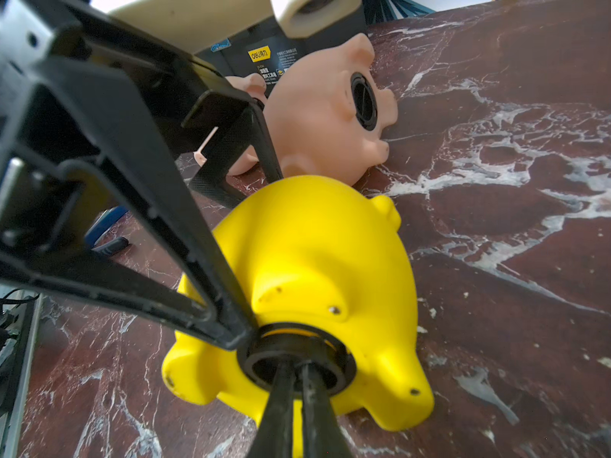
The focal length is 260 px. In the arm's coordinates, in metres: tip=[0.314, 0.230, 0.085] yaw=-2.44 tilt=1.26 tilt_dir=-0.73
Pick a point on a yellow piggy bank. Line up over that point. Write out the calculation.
Yellow piggy bank: pixel (313, 258)
Spot straight below the gripper: (297, 372)
Error right in the image ≈ 0.020 m
Error up in the image ≈ 0.017 m
Image right, in the arm's axes = (cos(yaw), sin(yaw)) = (cos(-2.44), sin(-2.44)) = (-0.764, -0.645)
Image up, in the arm's axes = (-sin(yaw), cos(yaw)) = (0.645, -0.764)
Move = error right · image right + error up · image up = 0.020 · (-0.764, -0.645) + 0.017 · (0.645, -0.764) = (-0.004, -0.026) m
New position = tip + move = (0.314, 0.230) + (-0.004, -0.026) = (0.310, 0.204) m
Distance to move = √((-0.004)² + (-0.026)²) = 0.026 m
Lined up already (within 0.02 m)? 0.026 ≥ 0.02, so no
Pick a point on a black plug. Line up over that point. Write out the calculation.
Black plug: pixel (336, 353)
Spot straight below the gripper: (297, 372)
Error right in the image ≈ 0.017 m
Error up in the image ≈ 0.001 m
Image right, in the arm's axes = (cos(yaw), sin(yaw)) = (cos(-2.44), sin(-2.44)) = (-0.764, -0.645)
Image up, in the arm's axes = (-sin(yaw), cos(yaw)) = (0.645, -0.764)
Move = error right · image right + error up · image up = 0.017 · (-0.764, -0.645) + 0.001 · (0.645, -0.764) = (-0.012, -0.012) m
New position = tip + move = (0.314, 0.230) + (-0.012, -0.012) = (0.302, 0.218) m
Distance to move = √((-0.012)² + (-0.012)²) = 0.017 m
Lined up already (within 0.02 m)? 0.017 < 0.02, so yes
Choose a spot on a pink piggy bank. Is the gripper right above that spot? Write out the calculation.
Pink piggy bank: pixel (317, 118)
Spot straight below the gripper: (297, 372)
Error right in the image ≈ 0.020 m
Error up in the image ≈ 0.149 m
Image right, in the arm's axes = (cos(yaw), sin(yaw)) = (cos(-2.44), sin(-2.44)) = (-0.764, -0.645)
Image up, in the arm's axes = (-sin(yaw), cos(yaw)) = (0.645, -0.764)
Move = error right · image right + error up · image up = 0.020 · (-0.764, -0.645) + 0.149 · (0.645, -0.764) = (0.081, -0.127) m
New position = tip + move = (0.314, 0.230) + (0.081, -0.127) = (0.395, 0.103) m
Distance to move = √(0.081² + (-0.127)²) = 0.151 m
Lined up (within 0.02 m)? 0.151 ≥ 0.02, so no
